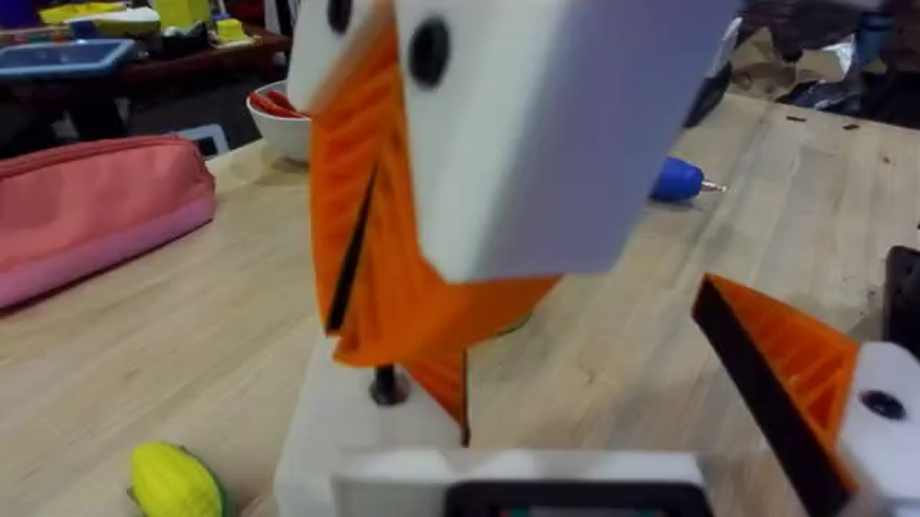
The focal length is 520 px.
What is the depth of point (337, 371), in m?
0.152
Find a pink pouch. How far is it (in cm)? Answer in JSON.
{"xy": [86, 216], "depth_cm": 45.3}
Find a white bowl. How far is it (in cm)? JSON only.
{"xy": [281, 122], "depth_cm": 57.9}
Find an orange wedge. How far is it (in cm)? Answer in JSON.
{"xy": [784, 358], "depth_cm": 10.5}
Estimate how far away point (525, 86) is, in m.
0.072
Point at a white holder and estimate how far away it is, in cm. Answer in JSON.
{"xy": [334, 417], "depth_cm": 12.0}
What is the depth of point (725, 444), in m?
0.332
